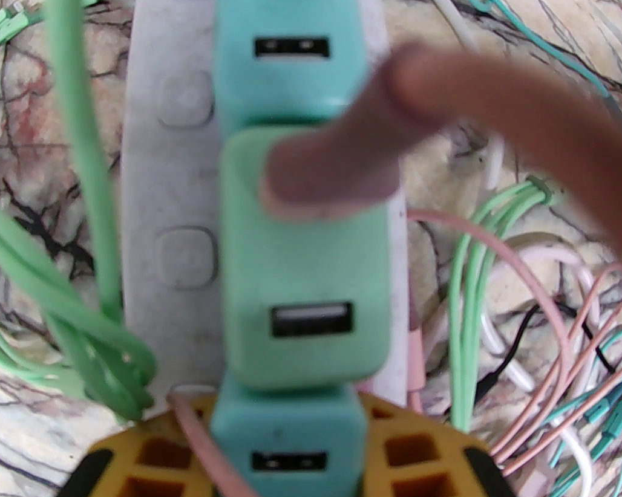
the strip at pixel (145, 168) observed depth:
8.9 cm
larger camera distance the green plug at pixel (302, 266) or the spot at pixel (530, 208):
The spot at pixel (530, 208)
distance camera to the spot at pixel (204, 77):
9.1 cm
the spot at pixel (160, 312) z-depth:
9.0 cm
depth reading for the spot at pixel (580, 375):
14.6 cm
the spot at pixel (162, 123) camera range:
9.0 cm
